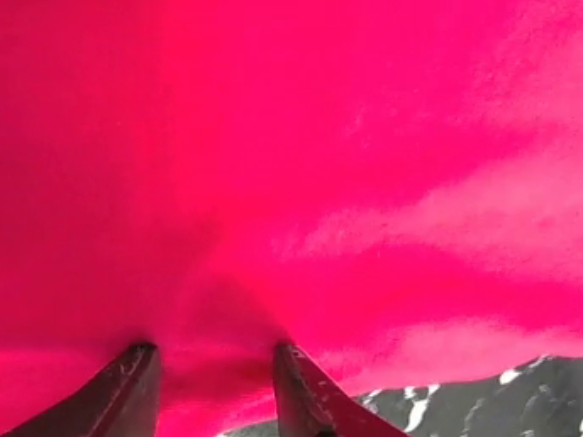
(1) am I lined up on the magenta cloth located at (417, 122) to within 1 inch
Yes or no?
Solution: no
